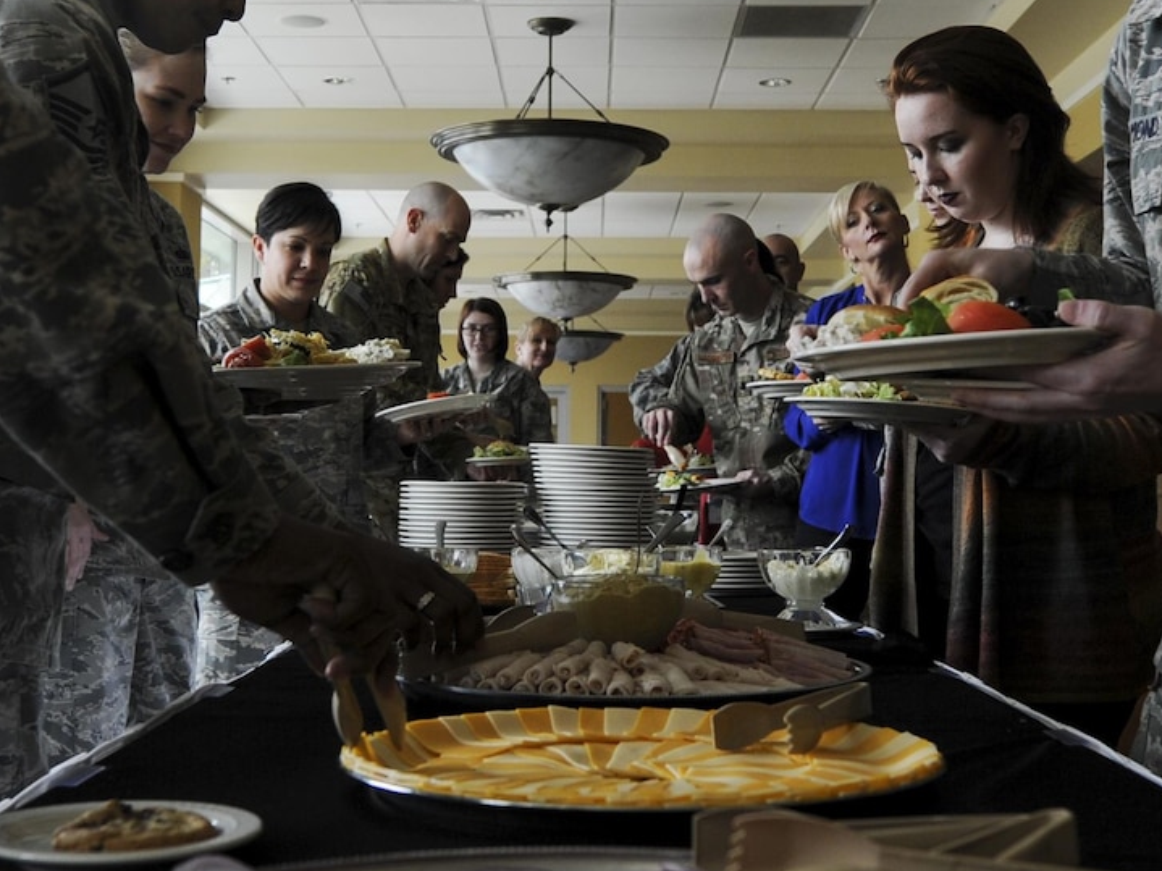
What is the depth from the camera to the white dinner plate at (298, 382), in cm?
252.9
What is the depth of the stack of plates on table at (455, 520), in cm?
270.3
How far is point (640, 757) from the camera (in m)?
1.066
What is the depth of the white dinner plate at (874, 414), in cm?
149.4
